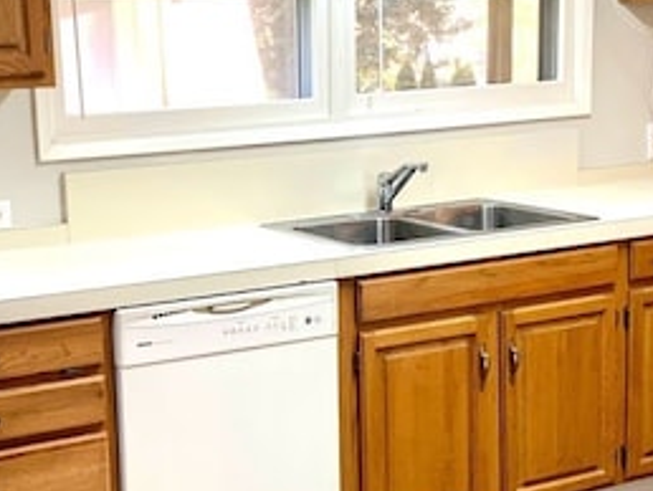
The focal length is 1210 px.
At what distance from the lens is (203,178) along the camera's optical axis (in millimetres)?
3565

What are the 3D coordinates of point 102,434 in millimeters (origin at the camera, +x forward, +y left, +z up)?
(2858, 536, -451)

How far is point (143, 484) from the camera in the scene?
9.56 ft

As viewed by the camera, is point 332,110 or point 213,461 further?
point 332,110

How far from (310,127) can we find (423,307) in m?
0.77

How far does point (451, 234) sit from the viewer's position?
363 centimetres

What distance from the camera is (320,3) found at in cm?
376

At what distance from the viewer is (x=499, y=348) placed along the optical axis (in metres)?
3.45

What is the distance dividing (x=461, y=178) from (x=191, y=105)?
97 centimetres

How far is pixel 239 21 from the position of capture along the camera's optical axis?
12.2 feet

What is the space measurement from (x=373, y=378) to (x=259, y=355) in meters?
0.37

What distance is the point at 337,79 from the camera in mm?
3819

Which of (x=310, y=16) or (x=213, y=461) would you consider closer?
(x=213, y=461)

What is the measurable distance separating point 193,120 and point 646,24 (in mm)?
1750

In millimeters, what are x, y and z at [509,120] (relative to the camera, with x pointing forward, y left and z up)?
(4120, -603, 415)

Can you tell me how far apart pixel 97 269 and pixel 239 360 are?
42 centimetres

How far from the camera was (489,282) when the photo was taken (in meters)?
3.40

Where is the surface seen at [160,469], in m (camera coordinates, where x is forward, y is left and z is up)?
(2.93, 0.41, -0.55)

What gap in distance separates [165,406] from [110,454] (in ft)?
0.58

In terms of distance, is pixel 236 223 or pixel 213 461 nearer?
pixel 213 461

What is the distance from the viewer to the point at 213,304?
2951 mm
